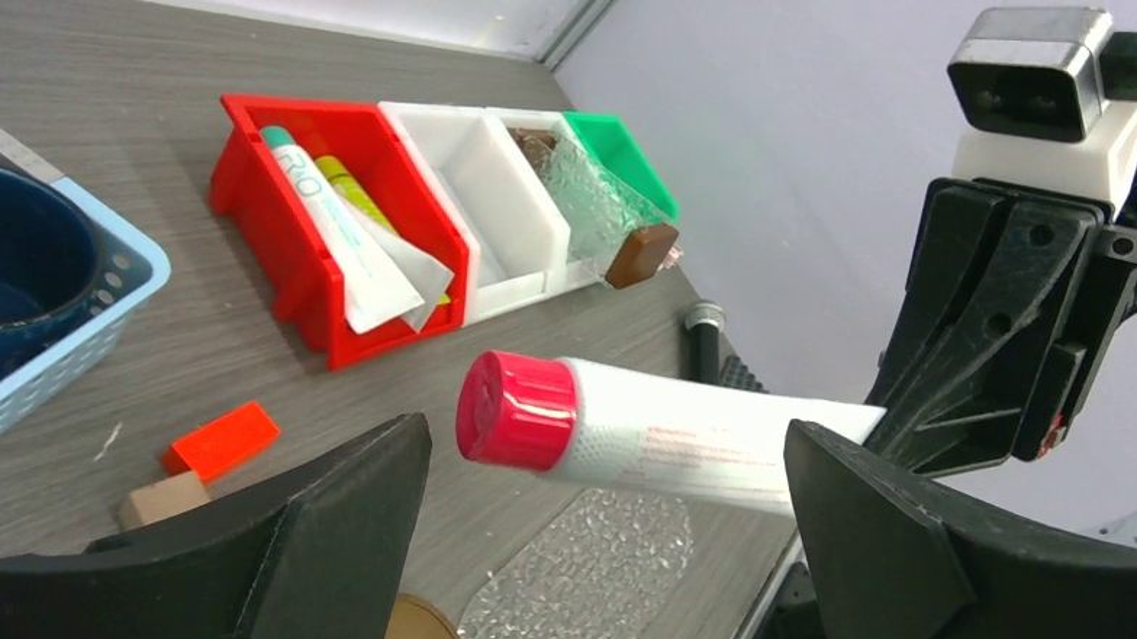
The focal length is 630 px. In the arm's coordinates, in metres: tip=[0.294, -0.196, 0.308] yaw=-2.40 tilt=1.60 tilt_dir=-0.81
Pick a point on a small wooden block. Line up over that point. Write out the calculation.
Small wooden block: pixel (160, 500)
Spot straight below the gripper: (601, 426)
Error right in the picture ~ -0.069 m
Error up in the picture ~ 0.063 m (measured parallel to the ground, though from here the point appears below the landing spot)
Picture right, in the arm's axes = (cos(yaw), sin(yaw)) = (cos(-2.40), sin(-2.40)) = (-0.737, -0.675)
Picture up, in the arm's axes = (-sin(yaw), cos(yaw)) = (0.675, -0.737)
Move = error right * picture right + error up * picture up = -0.069 * (-0.737, -0.675) + 0.063 * (0.675, -0.737) = (0.093, 0.000) m
New position = tip + move = (0.294, -0.196) + (0.093, 0.000) = (0.387, -0.196) m
Length of the move = sqrt(0.093**2 + 0.000**2) = 0.093 m
Already lined up (within 0.02 m)? 0.093 >= 0.02, so no
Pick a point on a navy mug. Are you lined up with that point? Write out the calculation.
Navy mug: pixel (48, 232)
Spot straight below the gripper: (601, 426)
Error right in the picture ~ -0.166 m
Error up in the picture ~ 0.155 m
Picture right, in the arm's axes = (cos(yaw), sin(yaw)) = (cos(-2.40), sin(-2.40)) = (-0.737, -0.675)
Picture up, in the arm's axes = (-sin(yaw), cos(yaw)) = (0.675, -0.737)
Move = error right * picture right + error up * picture up = -0.166 * (-0.737, -0.675) + 0.155 * (0.675, -0.737) = (0.227, -0.002) m
New position = tip + move = (0.294, -0.196) + (0.227, -0.002) = (0.521, -0.198) m
Length of the move = sqrt(0.227**2 + (-0.002)**2) = 0.227 m
Lined up (within 0.02 m)? 0.227 >= 0.02, so no
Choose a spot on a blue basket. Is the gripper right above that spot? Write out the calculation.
Blue basket: pixel (134, 276)
Spot straight below the gripper: (601, 426)
Error right in the picture ~ -0.128 m
Error up in the picture ~ 0.149 m
Picture right, in the arm's axes = (cos(yaw), sin(yaw)) = (cos(-2.40), sin(-2.40)) = (-0.737, -0.675)
Picture up, in the arm's axes = (-sin(yaw), cos(yaw)) = (0.675, -0.737)
Move = error right * picture right + error up * picture up = -0.128 * (-0.737, -0.675) + 0.149 * (0.675, -0.737) = (0.195, -0.023) m
New position = tip + move = (0.294, -0.196) + (0.195, -0.023) = (0.489, -0.219) m
Length of the move = sqrt(0.195**2 + (-0.023)**2) = 0.196 m
Lined up (within 0.02 m)? 0.196 >= 0.02, so no
